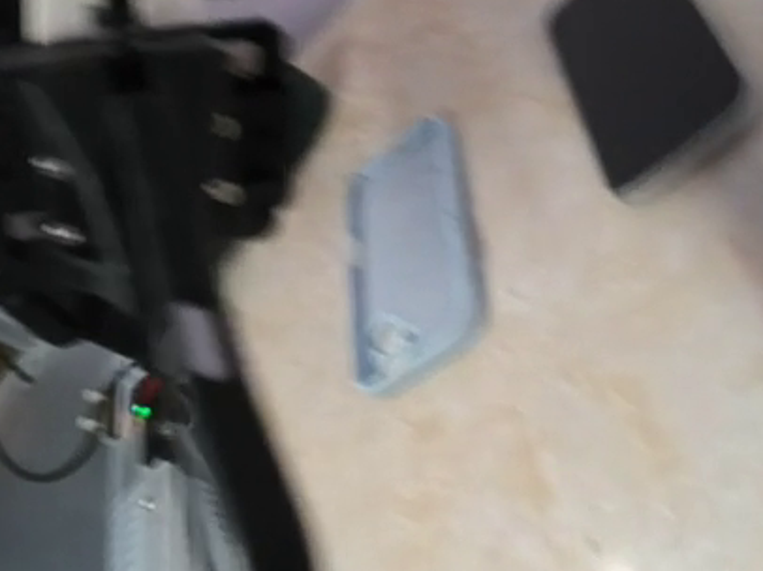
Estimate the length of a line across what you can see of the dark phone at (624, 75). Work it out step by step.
Actual span ≈ 6.8 cm
Edges: (578, 105), (707, 24)
Apparent span = √((707 - 578)² + (105 - 24)²) = 152 px
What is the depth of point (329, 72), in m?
0.678
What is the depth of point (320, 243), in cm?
57.0
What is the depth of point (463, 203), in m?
0.469
